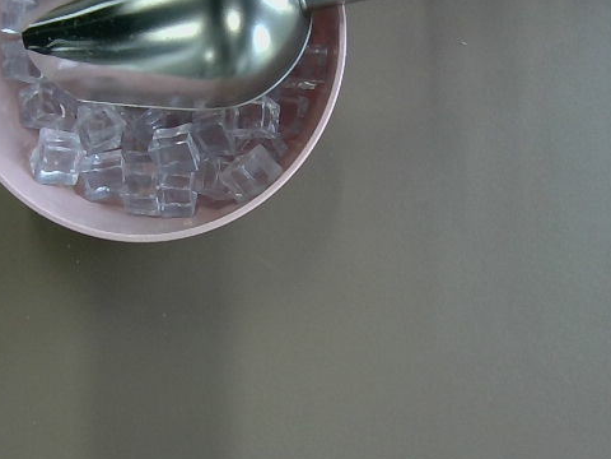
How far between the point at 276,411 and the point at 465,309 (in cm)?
13.9

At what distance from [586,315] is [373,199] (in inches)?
6.08

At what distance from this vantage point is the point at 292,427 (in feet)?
1.25

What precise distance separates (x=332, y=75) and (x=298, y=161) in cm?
4.7

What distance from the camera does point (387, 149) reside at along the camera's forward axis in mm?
390

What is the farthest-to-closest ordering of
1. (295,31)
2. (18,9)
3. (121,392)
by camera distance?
(121,392), (18,9), (295,31)

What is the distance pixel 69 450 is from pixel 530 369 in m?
0.30

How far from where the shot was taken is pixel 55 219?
11.27 inches

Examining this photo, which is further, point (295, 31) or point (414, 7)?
point (414, 7)

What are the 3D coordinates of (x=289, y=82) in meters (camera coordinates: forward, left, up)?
(0.327, 0.009, 0.081)

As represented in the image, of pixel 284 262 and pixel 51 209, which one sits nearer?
pixel 51 209

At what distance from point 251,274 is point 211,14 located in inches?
6.67

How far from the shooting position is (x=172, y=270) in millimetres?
384

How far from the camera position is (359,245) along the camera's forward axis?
1.267ft

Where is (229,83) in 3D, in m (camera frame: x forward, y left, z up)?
(0.293, 0.038, 0.073)

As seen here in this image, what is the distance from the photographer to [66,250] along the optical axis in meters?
0.38

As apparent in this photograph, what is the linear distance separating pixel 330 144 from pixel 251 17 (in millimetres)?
128

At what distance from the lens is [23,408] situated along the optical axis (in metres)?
0.38

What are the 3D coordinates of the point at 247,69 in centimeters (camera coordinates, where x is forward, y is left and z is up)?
(28.9, 2.8, 7.8)

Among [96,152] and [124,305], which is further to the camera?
[124,305]

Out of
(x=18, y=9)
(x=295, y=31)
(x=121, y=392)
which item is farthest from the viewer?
(x=121, y=392)

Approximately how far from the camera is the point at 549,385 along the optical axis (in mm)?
383

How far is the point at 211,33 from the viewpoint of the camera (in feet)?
0.92
